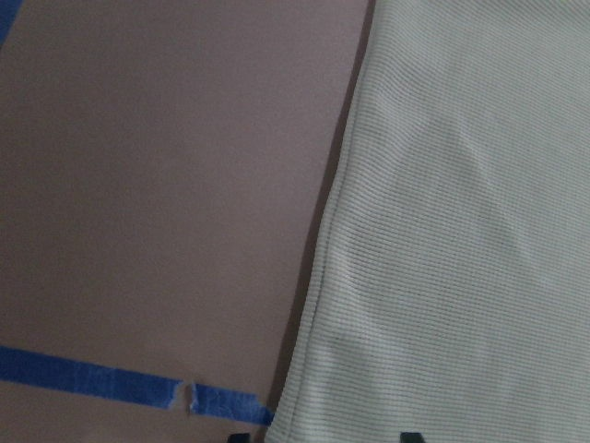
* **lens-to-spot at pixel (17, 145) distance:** 139 mm
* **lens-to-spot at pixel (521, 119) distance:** 213 mm
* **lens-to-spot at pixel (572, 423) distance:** 207 mm
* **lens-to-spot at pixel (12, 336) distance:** 134 mm
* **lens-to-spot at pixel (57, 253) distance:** 140 mm
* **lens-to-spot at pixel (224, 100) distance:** 164 mm
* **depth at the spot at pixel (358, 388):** 170 mm
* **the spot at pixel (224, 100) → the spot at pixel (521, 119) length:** 148 mm
